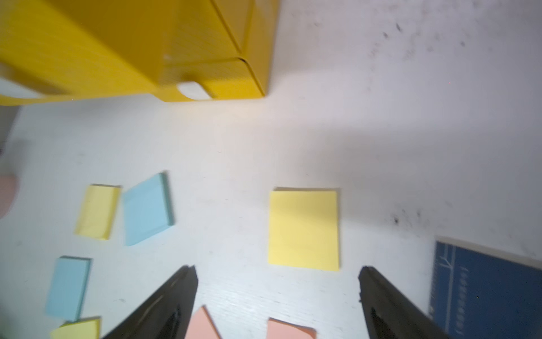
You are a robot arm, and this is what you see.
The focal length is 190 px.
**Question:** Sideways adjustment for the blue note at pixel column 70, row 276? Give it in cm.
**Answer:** 31.5 cm to the left

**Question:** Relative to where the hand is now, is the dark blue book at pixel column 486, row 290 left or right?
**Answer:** right

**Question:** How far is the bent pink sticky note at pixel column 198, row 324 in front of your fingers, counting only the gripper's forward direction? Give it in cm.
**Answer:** 6.0 cm

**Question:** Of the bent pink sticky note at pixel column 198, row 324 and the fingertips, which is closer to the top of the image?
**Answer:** the fingertips

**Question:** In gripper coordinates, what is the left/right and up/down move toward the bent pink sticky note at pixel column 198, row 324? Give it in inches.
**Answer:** 3.5 in to the left, then 6.5 in down

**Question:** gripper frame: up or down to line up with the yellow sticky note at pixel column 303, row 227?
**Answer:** down

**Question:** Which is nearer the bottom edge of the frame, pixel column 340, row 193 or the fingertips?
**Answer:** the fingertips

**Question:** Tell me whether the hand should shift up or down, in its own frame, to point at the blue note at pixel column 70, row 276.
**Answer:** down

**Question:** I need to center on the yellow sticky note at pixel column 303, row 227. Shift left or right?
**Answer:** right

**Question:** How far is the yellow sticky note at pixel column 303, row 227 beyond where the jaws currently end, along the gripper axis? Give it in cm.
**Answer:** 10.2 cm

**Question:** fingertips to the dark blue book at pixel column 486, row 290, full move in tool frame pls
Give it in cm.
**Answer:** 17.7 cm to the right, then 6.7 cm down, then 3.8 cm forward

